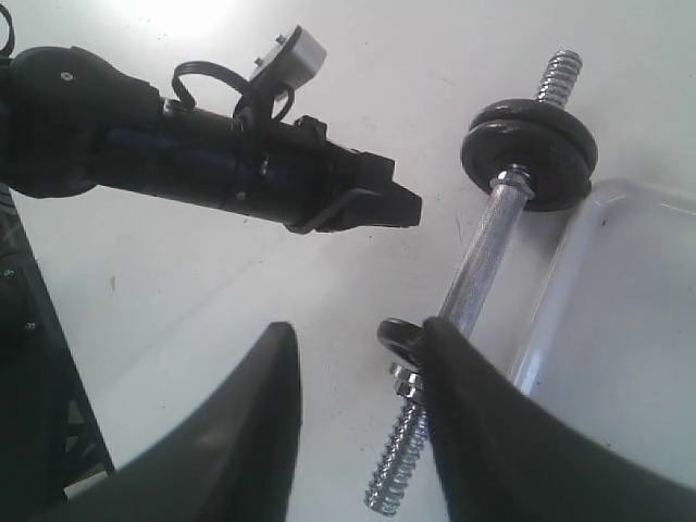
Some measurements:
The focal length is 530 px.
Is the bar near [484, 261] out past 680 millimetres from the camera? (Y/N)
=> N.
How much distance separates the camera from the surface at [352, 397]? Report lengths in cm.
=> 41.8
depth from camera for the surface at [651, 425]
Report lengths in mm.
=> 354
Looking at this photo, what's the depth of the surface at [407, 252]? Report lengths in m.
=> 0.453
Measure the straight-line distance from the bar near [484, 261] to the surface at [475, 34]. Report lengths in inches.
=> 11.2
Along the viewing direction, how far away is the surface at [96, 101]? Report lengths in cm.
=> 26.1
